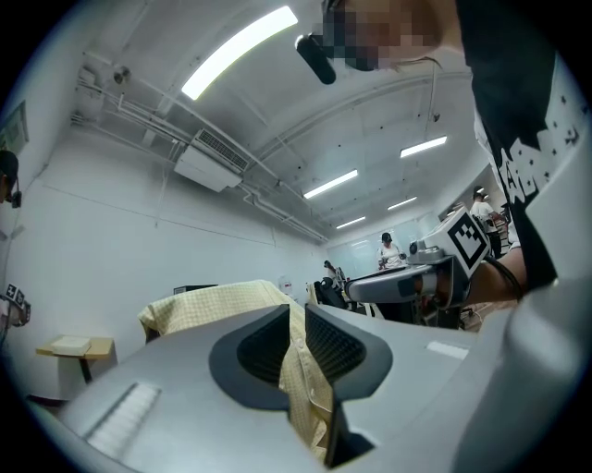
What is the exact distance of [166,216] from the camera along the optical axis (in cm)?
153.5

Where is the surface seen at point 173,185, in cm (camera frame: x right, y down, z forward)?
(-192.6, -83.0, 169.5)

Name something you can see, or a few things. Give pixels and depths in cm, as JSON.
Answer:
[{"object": "shirt", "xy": [213, 305], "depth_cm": 17.4}]

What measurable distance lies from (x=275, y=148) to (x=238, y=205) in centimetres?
145.2

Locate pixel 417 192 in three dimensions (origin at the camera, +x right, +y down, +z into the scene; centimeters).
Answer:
(544.6, -204.9, 496.4)

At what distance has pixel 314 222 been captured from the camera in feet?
19.635

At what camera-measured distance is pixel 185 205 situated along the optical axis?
1838 mm

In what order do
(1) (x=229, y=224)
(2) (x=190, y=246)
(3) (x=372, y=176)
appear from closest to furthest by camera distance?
(2) (x=190, y=246) → (1) (x=229, y=224) → (3) (x=372, y=176)

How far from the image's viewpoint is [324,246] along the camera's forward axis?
22.522 ft

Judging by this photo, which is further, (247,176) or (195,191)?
(247,176)

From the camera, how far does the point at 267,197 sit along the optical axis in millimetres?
3670

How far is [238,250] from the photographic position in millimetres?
2563

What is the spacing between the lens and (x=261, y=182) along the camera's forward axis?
3095 millimetres

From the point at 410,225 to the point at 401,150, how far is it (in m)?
4.249

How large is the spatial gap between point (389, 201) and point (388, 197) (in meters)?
0.269

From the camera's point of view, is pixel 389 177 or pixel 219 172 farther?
pixel 389 177

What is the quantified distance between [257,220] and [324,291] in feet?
7.477

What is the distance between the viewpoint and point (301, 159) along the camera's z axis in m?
2.946
